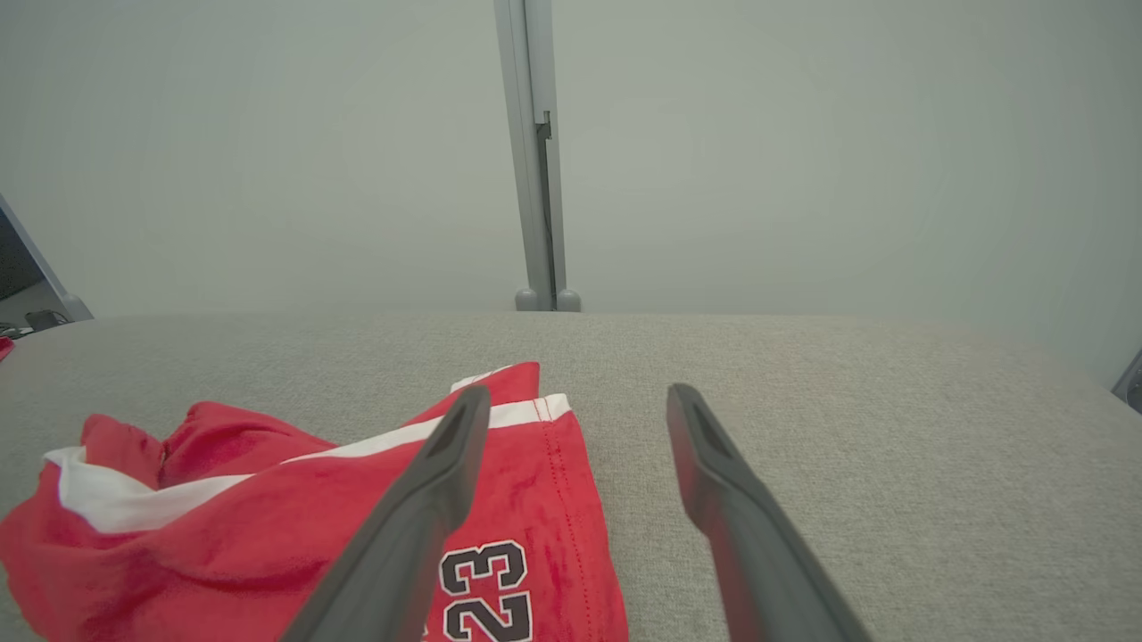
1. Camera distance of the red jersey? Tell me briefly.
The camera is 149 mm from the red jersey.
